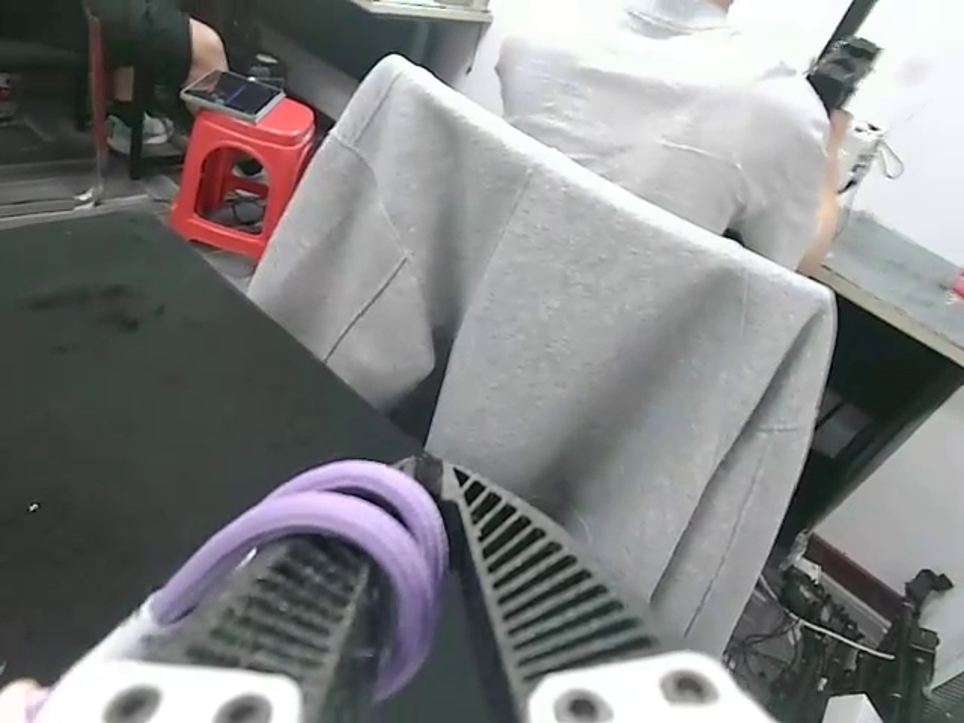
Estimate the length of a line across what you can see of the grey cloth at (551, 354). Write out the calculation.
True span ~ 55.5 cm
Edge pixels: (286, 211), (793, 486)
Apparent span = sqrt((793 - 286)**2 + (486 - 211)**2) = 577 px
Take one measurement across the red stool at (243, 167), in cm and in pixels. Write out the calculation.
True span ~ 32.3 cm
Edge pixels: (220, 248), (256, 123)
Apparent span = sqrt((256 - 220)**2 + (248 - 123)**2) = 130 px
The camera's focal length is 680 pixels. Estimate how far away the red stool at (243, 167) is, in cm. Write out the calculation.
Depth = focal length * true span / apparent span = 680 * 32.3 / 130 = 169.0 cm
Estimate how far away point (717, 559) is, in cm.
61.1
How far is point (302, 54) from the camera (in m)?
2.49
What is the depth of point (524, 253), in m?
0.59
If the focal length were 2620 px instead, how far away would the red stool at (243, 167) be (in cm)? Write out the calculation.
Depth = focal length * true span / apparent span = 2620 * 32.3 / 130 = 651.0 cm
